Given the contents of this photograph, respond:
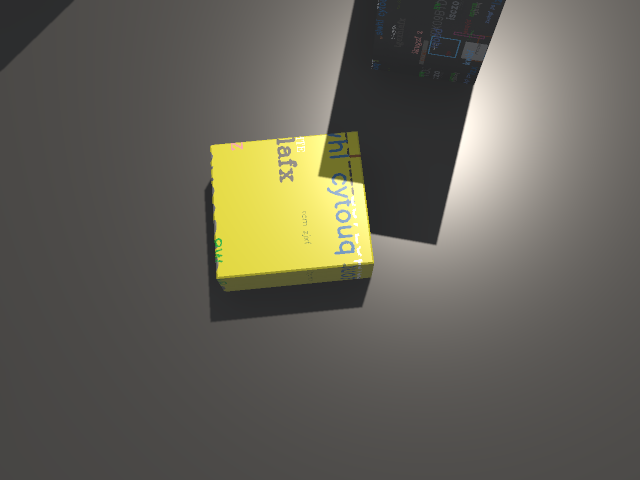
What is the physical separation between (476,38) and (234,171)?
0.460 ft

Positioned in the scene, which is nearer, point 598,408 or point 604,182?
point 598,408

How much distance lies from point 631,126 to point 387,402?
0.204m

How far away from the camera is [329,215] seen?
0.337 m

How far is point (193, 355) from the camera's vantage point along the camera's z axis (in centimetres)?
34.4

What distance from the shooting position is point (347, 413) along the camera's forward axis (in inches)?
13.15

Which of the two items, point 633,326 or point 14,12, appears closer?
point 633,326

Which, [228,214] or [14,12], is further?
[14,12]

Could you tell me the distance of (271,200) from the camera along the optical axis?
0.340m

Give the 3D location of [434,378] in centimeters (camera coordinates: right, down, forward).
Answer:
(5.7, 6.8, 33.9)

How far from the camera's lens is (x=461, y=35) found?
0.348m

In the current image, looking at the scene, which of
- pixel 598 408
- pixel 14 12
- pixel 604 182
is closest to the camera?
pixel 598 408

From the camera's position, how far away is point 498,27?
1.313 feet

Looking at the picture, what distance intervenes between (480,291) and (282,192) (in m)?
0.113

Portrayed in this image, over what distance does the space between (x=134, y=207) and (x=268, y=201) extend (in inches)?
3.16

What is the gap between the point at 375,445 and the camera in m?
0.329

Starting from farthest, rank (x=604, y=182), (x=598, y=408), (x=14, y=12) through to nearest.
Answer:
(x=14, y=12) > (x=604, y=182) > (x=598, y=408)

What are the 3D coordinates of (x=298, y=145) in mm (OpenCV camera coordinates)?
(-11, -48, 349)

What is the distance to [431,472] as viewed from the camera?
325mm

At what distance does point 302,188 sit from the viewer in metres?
0.341

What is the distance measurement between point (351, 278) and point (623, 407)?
0.480 feet

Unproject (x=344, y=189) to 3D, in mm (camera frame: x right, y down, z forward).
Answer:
(12, -25, 341)

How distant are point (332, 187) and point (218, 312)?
0.087m
